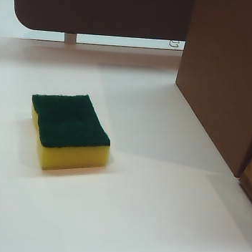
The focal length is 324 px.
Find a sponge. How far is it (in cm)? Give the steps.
Location: (71, 131)
Edge pixels: (36, 132), (103, 129)
Size in the image = sqrt((103 - 36)^2 + (132 - 129)^2) = 67 px
Actual size: about 7.0 cm
Distance from the camera = focal length * actual size / size in the image = 324 * 7.0 / 67 = 33.9 cm
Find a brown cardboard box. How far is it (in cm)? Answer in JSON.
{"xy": [248, 67], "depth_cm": 32.6}
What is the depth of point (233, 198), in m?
0.321
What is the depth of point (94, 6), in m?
0.578
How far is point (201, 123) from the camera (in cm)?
43.3
